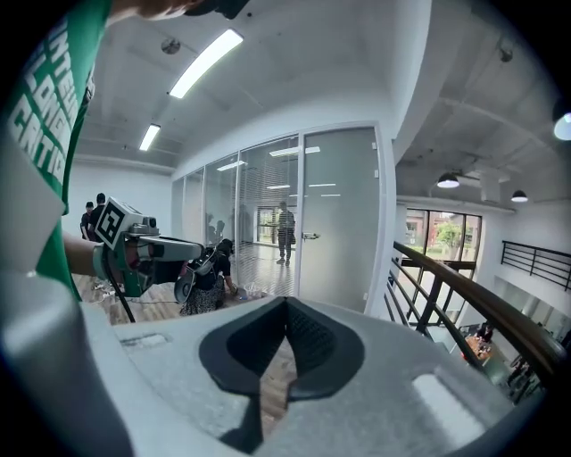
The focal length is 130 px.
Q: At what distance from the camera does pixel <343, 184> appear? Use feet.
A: around 5 feet
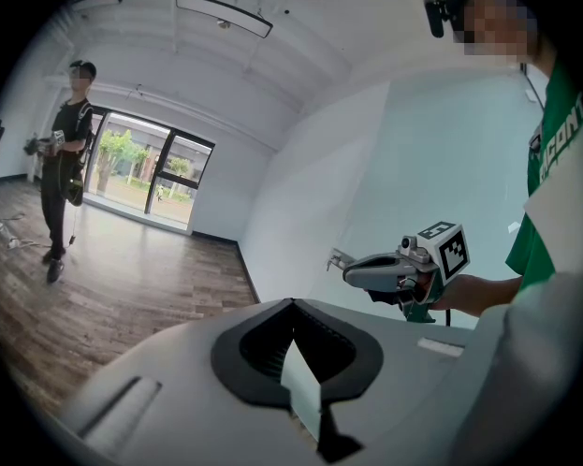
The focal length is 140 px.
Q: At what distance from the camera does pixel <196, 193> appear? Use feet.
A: around 7 feet
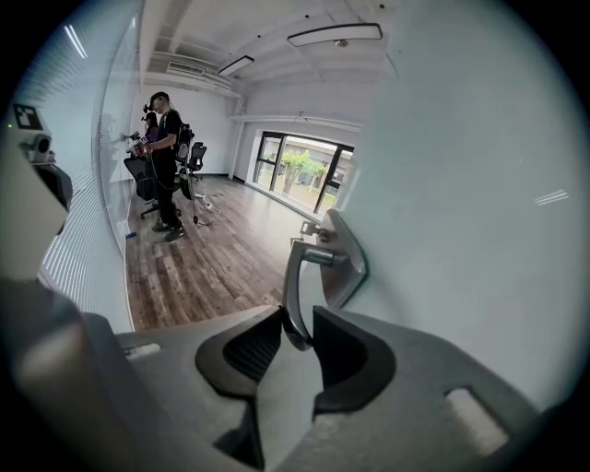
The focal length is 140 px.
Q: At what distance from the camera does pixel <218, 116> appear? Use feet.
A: around 10 feet
